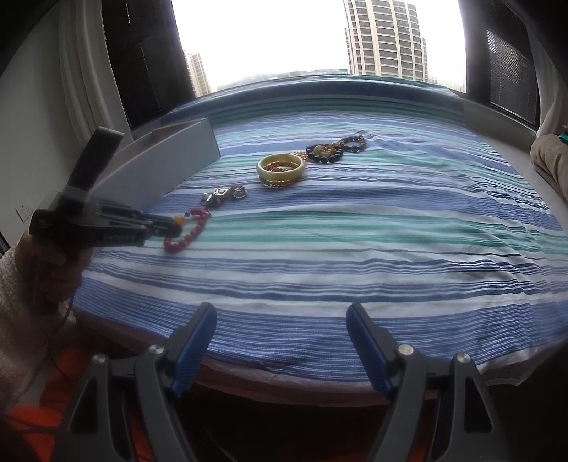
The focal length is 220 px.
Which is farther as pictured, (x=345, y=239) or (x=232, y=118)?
(x=232, y=118)

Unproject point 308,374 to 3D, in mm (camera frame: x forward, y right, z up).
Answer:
(128, 18, -88)

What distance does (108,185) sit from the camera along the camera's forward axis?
264 mm

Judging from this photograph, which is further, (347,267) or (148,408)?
(347,267)

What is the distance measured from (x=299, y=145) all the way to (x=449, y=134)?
1.451 ft

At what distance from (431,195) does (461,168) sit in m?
0.155

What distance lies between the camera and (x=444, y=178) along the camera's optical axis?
0.870ft

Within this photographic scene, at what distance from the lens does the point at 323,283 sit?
0.178 metres

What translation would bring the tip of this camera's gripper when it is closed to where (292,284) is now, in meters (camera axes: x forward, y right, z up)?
(0.053, 0.008, 0.003)

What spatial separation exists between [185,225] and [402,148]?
16.11 inches

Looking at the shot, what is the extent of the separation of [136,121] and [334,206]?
1.185 metres

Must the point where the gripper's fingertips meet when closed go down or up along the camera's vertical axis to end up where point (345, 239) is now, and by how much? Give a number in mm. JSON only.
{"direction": "up", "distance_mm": 41}

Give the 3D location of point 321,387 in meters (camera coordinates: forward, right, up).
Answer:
(0.121, 0.026, -0.096)

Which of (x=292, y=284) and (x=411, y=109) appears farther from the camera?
(x=411, y=109)

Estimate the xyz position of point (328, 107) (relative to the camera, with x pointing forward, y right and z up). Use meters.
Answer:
(0.588, 0.150, 0.438)

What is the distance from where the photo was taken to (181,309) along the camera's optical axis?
0.179 meters

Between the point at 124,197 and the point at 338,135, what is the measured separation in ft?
1.453

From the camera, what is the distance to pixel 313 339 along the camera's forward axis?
0.470 feet

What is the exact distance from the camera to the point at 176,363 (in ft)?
0.211

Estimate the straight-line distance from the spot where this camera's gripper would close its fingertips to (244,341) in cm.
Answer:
5.1

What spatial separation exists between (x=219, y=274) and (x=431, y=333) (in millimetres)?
194

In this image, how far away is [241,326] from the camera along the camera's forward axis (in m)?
0.160

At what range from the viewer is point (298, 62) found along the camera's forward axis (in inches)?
25.68

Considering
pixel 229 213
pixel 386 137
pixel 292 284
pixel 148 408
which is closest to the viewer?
pixel 148 408

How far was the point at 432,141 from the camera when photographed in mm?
374

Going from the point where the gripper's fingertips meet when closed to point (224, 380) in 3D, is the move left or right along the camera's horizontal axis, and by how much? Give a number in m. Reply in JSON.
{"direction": "left", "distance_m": 0.046}

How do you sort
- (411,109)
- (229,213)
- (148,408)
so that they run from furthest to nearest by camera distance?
(411,109) > (229,213) > (148,408)
